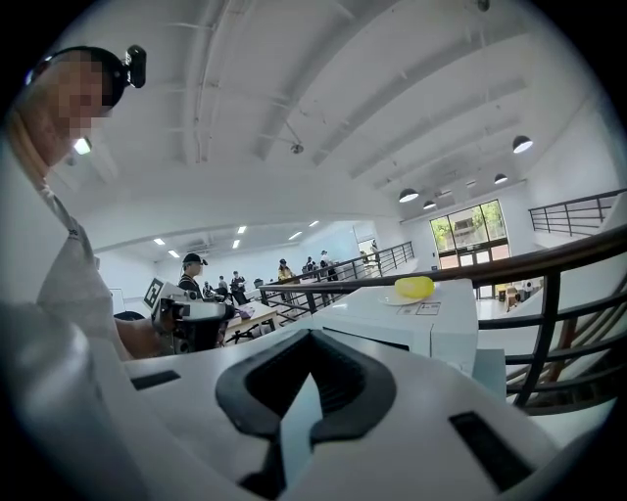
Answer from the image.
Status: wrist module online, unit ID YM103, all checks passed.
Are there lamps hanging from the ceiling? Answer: Yes, several lamps hang from the ceiling.
Is pixel (255, 264) nearer than 300 cm to the camera or not? Answer: no
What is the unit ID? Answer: The unit ID is YM103.
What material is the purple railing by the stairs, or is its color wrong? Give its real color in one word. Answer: Black
Can you tell me which is farther away, pixel (446, 233) or pixel (232, 338)? Answer: pixel (446, 233)
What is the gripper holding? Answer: The gripper doesn't appear to be holding anything.
Which lies at a shorter distance from the camera: pixel (225, 150) or the spot at (394, 300)? Answer: the spot at (394, 300)
